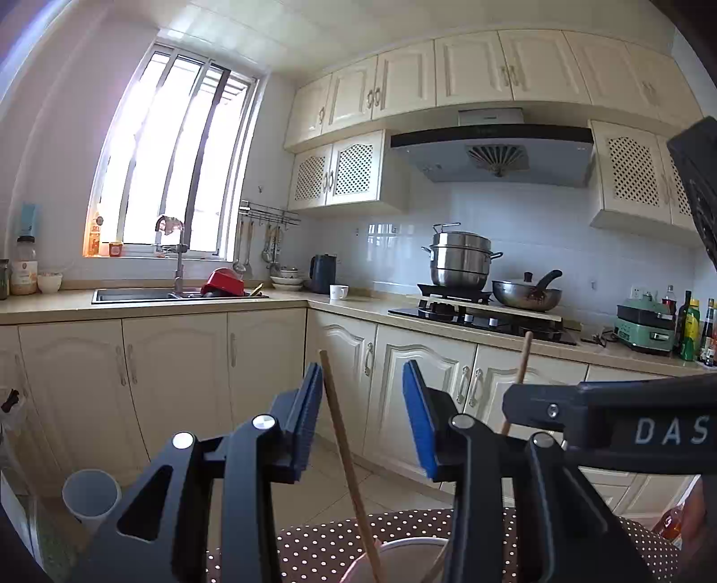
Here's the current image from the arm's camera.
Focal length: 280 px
Query: How far does the camera sit from the spot at (157, 247)?
a: 1900 mm
b: 1154 mm
Result: b
Query: Looking at this photo, would you say the spot at (327, 226) is nearer to the camera than the spot at (267, 306)?
a: No
b: Yes
Result: a
Query: Could you figure out which of the spot at (460, 264) and the spot at (231, 123) is farther away?
a: the spot at (460, 264)
b: the spot at (231, 123)
Result: b
Query: Estimate the camera's range to the spot at (397, 311).
a: 1640 mm
b: 1125 mm
Result: b
Query: camera to the spot at (143, 241) distance pls
a: 552 mm
b: 2176 mm
c: 1096 mm
Result: c
Query: Between the spot at (460, 264) and the spot at (157, 247), how far is it?
a: 719 mm
b: 347 mm
c: 1493 mm
Result: c
Query: how far the spot at (143, 241) from the spot at (267, 306)
a: 479 mm
b: 159 mm
c: 832 mm
d: 276 mm
Result: c
